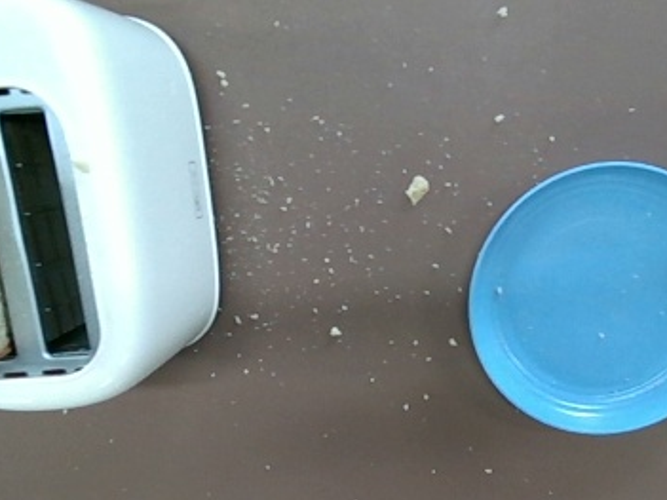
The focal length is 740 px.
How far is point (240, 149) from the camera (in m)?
0.52
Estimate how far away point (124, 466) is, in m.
0.59
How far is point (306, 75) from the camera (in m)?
0.51
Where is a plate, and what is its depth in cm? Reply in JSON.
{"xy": [610, 280], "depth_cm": 53.6}
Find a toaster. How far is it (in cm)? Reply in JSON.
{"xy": [69, 96], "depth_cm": 36.1}
